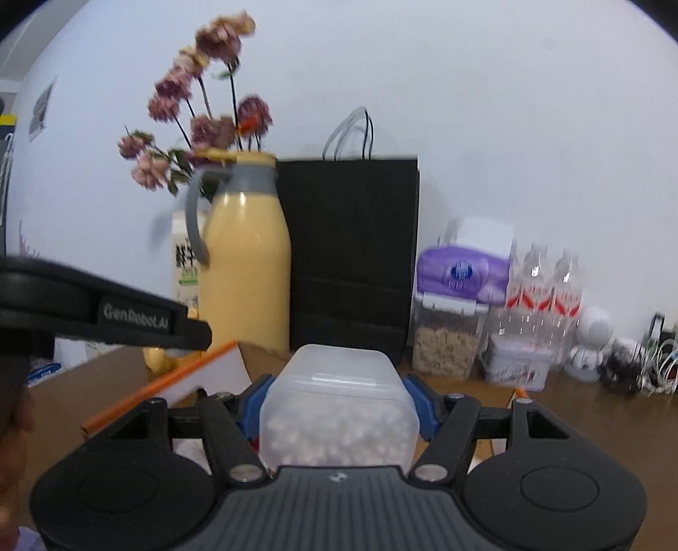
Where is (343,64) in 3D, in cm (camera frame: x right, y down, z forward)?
(0.6, -50.3, 51.6)

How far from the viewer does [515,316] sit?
0.49 m

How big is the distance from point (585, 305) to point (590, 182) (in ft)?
0.79

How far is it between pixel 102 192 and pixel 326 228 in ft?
2.94

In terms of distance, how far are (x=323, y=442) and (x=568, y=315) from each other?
54.0 centimetres

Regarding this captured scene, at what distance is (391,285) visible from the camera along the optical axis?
1.568 ft

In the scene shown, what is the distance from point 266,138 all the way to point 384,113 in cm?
25.7

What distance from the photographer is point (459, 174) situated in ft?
1.67

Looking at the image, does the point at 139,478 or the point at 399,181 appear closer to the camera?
the point at 139,478

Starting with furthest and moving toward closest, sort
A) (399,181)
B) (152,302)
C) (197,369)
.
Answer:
1. (399,181)
2. (197,369)
3. (152,302)

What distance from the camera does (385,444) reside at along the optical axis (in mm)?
95

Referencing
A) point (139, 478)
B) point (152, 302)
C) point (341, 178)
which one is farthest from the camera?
point (341, 178)

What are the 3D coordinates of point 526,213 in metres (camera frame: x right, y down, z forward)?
(0.340, -0.169, 0.486)

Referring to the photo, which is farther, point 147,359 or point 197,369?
point 147,359

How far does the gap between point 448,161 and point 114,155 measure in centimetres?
100.8

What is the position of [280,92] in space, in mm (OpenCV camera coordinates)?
(-130, -467, 567)

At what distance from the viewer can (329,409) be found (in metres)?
0.10

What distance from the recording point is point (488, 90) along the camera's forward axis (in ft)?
1.47

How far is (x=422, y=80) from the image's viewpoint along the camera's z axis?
0.48m

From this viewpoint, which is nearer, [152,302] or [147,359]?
[152,302]

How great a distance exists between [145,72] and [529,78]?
1081 mm

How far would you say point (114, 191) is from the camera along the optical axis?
0.78 metres

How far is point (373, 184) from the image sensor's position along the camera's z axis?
455mm
